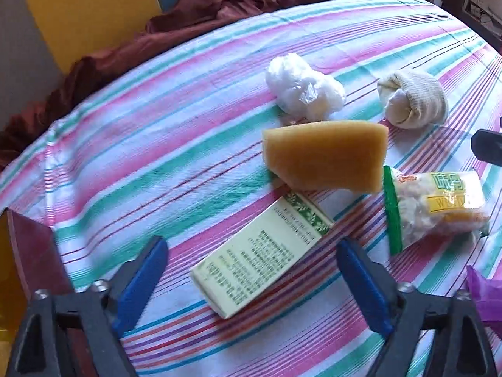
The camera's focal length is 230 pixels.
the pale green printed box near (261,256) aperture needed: 3.0 cm.
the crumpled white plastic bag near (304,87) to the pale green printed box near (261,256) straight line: 11.6 cm.
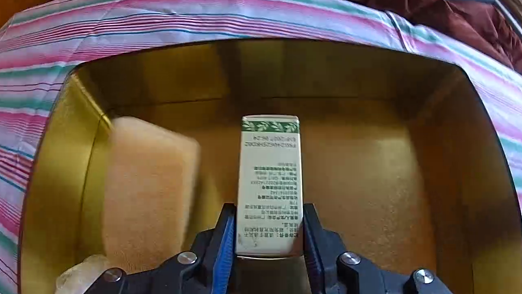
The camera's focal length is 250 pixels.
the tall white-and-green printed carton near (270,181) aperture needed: 2.7 cm.
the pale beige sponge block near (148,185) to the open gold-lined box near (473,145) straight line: 20.0 cm.
